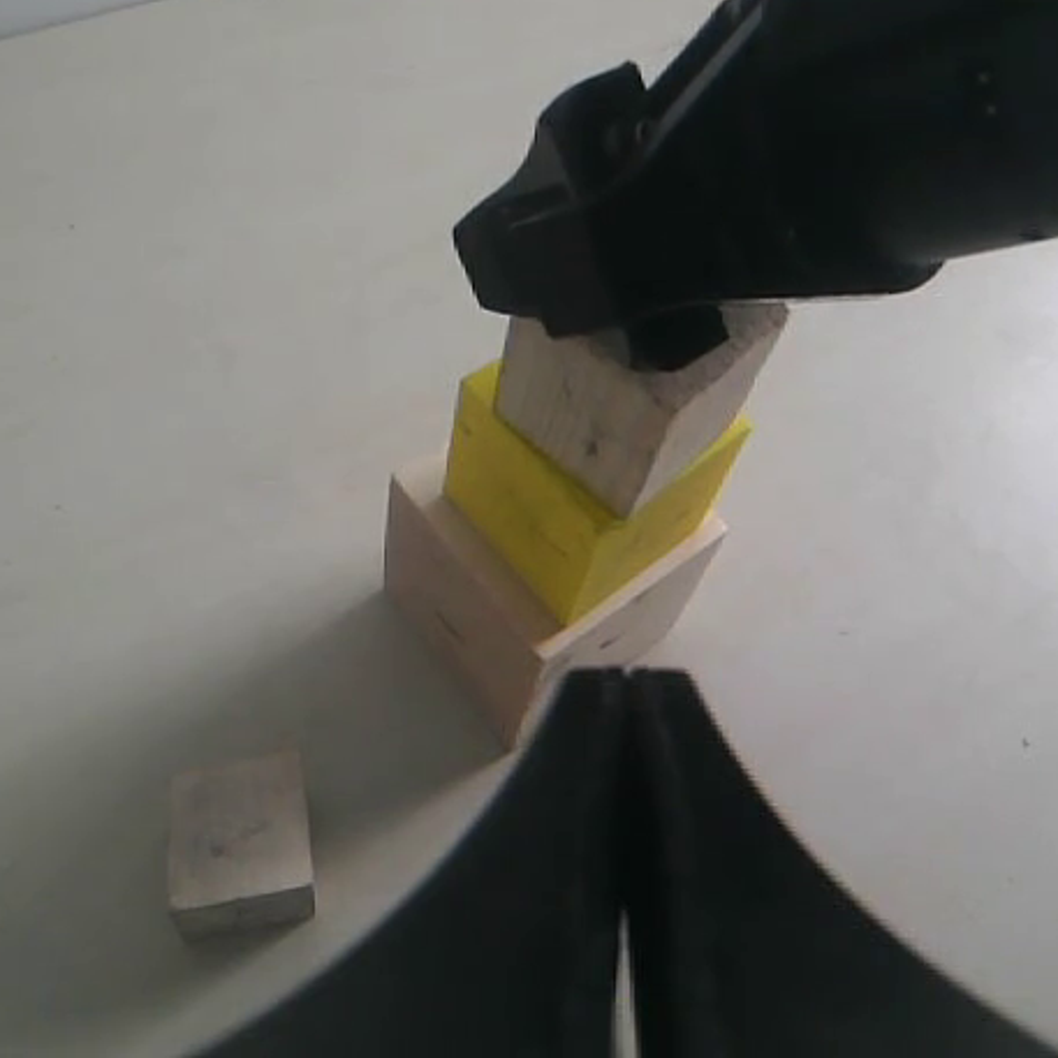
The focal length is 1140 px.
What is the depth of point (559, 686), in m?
0.372
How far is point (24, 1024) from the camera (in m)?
0.331
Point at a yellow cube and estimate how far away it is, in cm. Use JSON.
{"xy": [561, 538], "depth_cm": 31.5}
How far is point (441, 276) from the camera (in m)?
0.516
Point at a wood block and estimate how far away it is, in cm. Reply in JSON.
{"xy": [241, 873], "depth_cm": 32.8}
